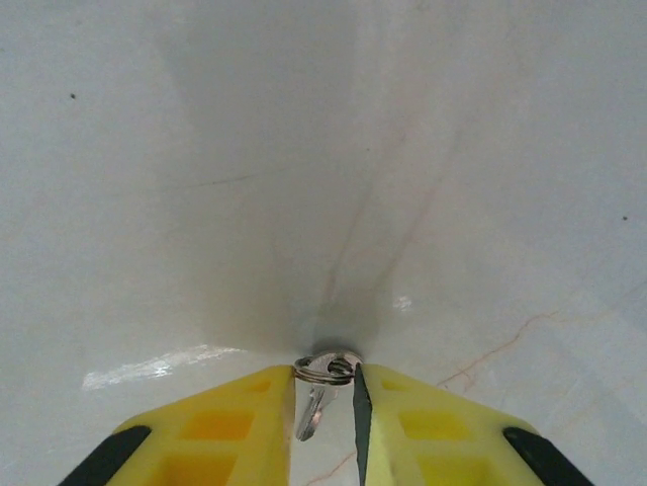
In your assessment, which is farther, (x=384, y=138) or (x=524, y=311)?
(x=524, y=311)

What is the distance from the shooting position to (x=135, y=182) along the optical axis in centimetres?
7.9

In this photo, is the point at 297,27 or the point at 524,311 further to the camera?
the point at 524,311

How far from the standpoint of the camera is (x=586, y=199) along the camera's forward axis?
9.2 centimetres

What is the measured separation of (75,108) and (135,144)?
0.038 ft

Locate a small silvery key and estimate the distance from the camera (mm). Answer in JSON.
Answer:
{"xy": [317, 403], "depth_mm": 106}

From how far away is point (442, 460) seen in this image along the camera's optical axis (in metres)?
0.058

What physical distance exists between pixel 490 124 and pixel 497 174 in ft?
0.037

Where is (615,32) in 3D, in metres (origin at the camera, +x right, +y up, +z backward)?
(0.058, 0.041, -0.077)

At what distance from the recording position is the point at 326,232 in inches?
3.46

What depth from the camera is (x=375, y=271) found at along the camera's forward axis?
0.094 metres

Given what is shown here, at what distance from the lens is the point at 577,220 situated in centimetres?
9.4

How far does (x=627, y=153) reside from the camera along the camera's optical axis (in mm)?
88

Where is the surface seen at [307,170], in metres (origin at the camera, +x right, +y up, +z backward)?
(-0.003, 0.015, -0.082)

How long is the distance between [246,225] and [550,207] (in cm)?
7.0

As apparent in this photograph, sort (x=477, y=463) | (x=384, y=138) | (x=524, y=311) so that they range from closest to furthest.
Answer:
(x=477, y=463) → (x=384, y=138) → (x=524, y=311)

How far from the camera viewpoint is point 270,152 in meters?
0.079

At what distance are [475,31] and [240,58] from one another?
0.044 metres
